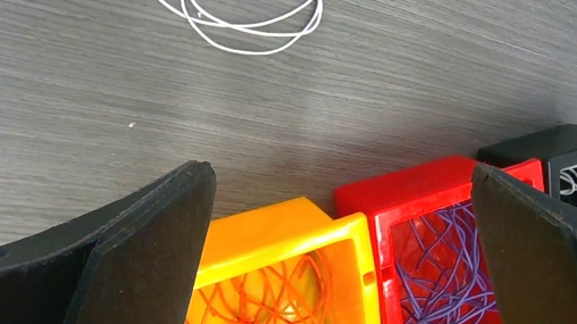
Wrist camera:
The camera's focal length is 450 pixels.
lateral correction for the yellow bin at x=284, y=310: Left
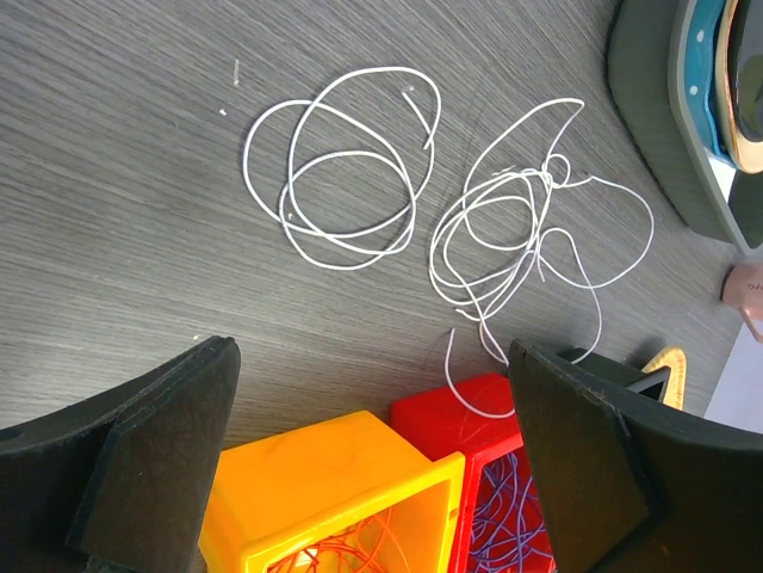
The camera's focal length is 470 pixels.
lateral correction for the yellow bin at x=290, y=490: Left
